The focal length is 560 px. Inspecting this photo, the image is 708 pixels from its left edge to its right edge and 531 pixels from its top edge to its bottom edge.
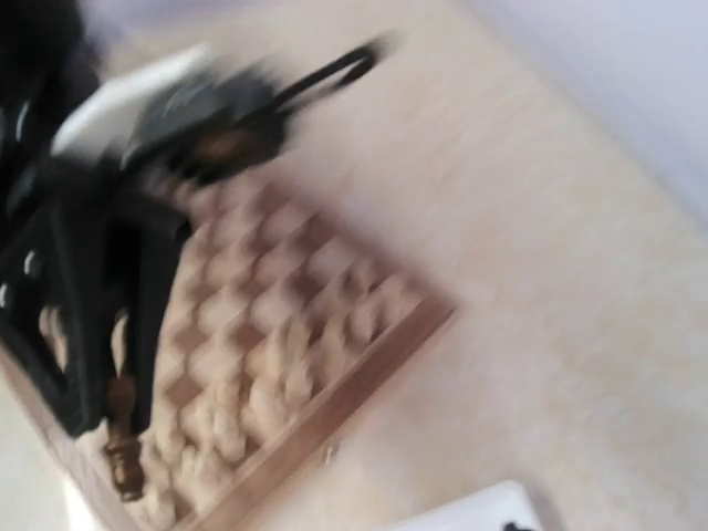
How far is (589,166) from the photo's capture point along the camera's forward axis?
1.789 ft

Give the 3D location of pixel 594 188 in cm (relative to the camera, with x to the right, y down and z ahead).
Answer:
(24.2, -7.6, 52.7)

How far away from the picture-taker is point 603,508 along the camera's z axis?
34.9 cm

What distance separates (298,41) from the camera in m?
0.692

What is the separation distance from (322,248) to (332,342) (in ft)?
0.286

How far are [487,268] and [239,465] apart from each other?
0.847 feet

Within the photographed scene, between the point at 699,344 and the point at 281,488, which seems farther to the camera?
the point at 699,344

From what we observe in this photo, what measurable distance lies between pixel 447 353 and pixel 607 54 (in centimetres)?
41.9

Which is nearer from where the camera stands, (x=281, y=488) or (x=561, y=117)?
(x=281, y=488)

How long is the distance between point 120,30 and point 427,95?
45.6cm

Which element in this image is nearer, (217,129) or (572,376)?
(217,129)

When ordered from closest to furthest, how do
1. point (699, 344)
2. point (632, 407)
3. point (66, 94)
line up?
point (66, 94) → point (632, 407) → point (699, 344)

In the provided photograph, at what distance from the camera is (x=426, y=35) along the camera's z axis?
0.693 meters

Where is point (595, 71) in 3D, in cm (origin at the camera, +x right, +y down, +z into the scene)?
(29.6, -23.3, 62.5)

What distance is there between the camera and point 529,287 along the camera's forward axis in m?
0.461

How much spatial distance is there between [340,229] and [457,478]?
0.218 meters

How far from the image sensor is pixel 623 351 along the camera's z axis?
1.380 feet

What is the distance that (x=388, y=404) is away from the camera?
40.4 cm

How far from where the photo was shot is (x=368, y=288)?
1.425ft

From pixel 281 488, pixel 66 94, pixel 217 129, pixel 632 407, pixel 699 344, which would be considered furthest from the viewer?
pixel 699 344

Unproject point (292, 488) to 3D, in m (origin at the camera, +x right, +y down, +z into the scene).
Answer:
(-0.037, 0.146, 0.355)

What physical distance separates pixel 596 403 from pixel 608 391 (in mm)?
15

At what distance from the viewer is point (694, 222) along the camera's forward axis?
1.634 ft
